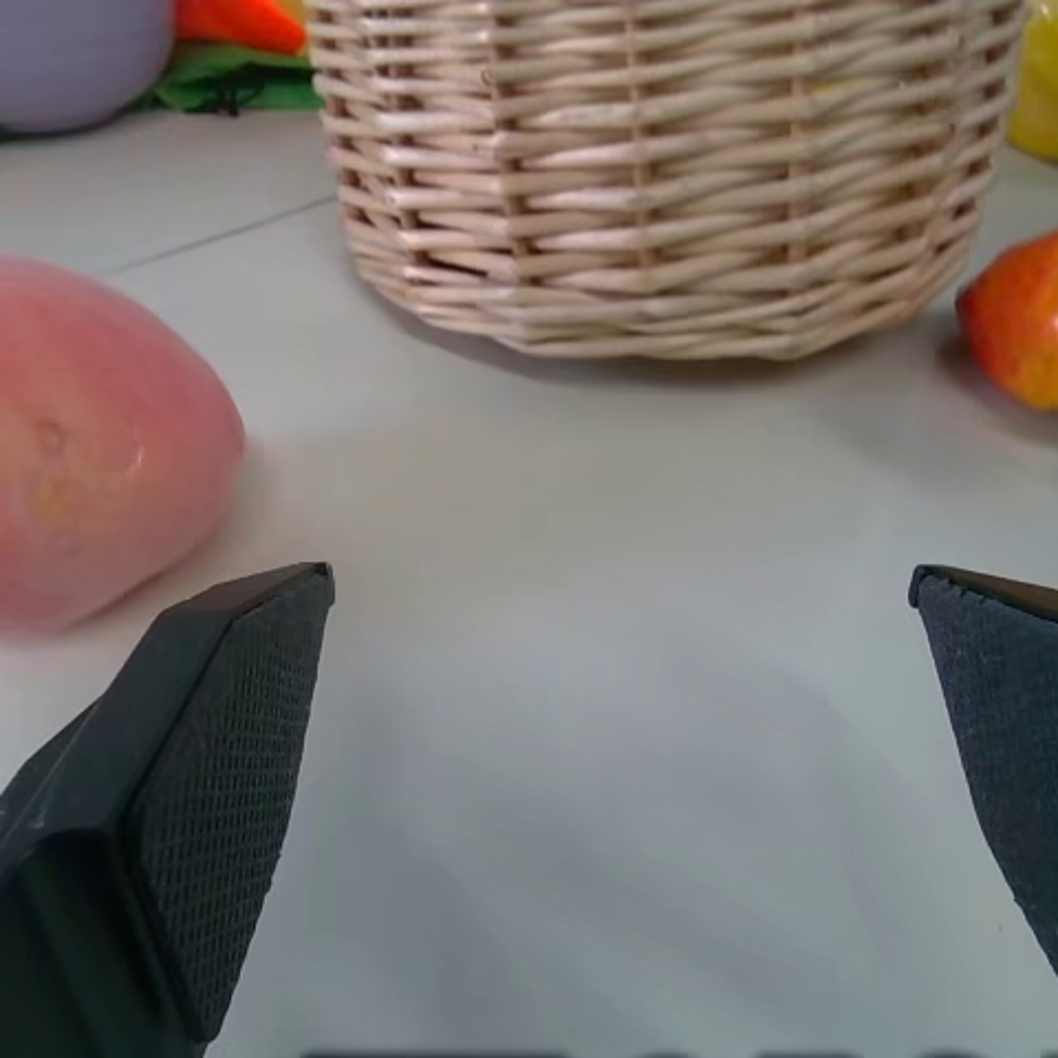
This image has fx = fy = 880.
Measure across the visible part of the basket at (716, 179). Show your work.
Actual size: about 17.2 cm
Edge pixels: (340, 179), (990, 179)
Apparent size = 990 - 340 = 650 px
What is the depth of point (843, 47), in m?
0.18
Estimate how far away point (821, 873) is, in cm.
13.1
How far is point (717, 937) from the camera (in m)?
0.12
